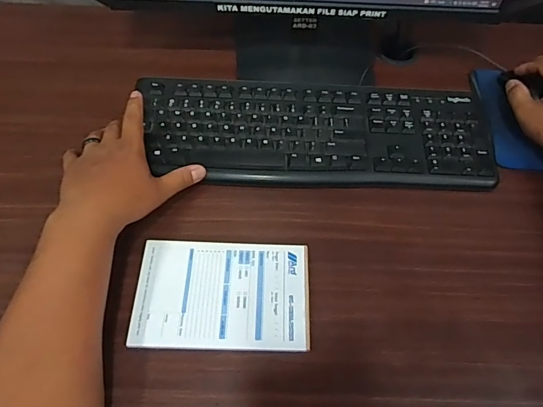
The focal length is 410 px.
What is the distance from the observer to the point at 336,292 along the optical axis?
0.407 meters

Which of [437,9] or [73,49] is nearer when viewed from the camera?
[437,9]

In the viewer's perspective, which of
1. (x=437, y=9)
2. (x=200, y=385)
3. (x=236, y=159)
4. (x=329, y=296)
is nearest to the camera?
(x=200, y=385)

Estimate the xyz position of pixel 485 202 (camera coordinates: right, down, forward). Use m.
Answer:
(0.248, -0.001, 0.471)

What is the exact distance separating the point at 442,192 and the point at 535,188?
0.383ft

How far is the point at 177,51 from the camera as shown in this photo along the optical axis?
58.9cm

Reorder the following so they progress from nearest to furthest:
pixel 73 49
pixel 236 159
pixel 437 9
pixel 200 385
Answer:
1. pixel 200 385
2. pixel 236 159
3. pixel 437 9
4. pixel 73 49

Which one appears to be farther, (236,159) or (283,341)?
(236,159)

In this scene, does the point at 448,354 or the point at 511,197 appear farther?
the point at 511,197

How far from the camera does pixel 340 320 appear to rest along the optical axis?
1.288 feet

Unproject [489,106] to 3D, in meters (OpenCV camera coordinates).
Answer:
(0.292, -0.130, 0.542)

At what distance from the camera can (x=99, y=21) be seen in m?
0.625

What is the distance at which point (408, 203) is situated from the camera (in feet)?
1.505

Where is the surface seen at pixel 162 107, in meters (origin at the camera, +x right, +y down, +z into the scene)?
(-0.135, -0.118, 0.500)

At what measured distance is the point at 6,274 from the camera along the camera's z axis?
1.349 ft

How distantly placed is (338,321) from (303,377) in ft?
0.203

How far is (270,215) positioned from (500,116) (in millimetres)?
343

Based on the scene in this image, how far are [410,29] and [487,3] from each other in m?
0.106

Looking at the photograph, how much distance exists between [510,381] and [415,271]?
0.418 feet

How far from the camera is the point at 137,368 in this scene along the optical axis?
1.191ft

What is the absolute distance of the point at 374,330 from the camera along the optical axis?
1.287ft

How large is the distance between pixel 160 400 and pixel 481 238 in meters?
0.369

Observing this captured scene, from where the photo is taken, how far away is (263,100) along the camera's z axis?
51.1 centimetres
